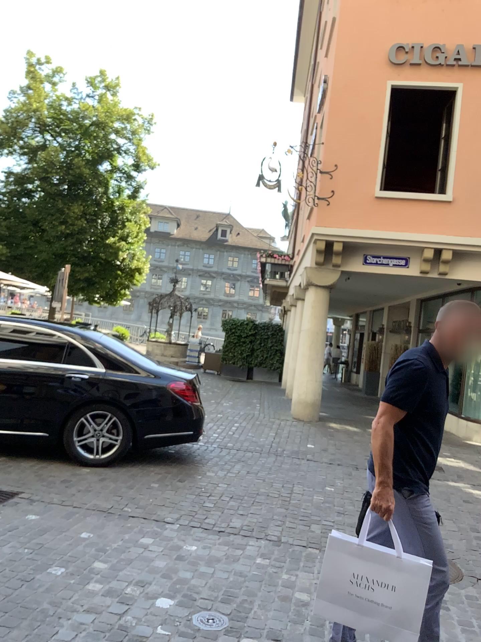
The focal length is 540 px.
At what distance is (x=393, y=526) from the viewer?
2.30 meters

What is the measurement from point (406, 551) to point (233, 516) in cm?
247

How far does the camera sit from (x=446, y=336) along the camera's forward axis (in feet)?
7.84

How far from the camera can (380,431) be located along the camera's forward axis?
2332mm

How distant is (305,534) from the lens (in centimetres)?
425

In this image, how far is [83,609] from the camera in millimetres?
2791

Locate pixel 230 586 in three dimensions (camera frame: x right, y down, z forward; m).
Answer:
(-0.07, 1.62, 3.25)

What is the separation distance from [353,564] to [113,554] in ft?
6.37

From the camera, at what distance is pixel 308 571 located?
3568mm

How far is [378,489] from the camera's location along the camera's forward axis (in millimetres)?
2281

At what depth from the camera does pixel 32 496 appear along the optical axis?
14.9ft

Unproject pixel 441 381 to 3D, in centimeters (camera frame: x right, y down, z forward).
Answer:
(91, 28, 246)

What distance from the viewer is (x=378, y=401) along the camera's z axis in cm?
235

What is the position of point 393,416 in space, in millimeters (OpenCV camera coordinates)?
(670, 429, 2375)
